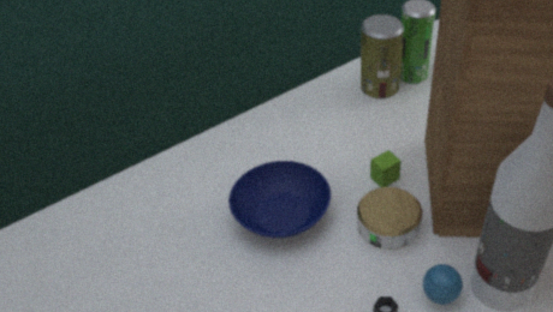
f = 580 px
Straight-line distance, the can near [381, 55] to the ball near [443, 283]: 39.6 cm.
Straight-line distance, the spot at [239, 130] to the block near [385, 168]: 25.5 cm.
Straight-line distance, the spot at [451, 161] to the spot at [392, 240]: 13.4 cm.
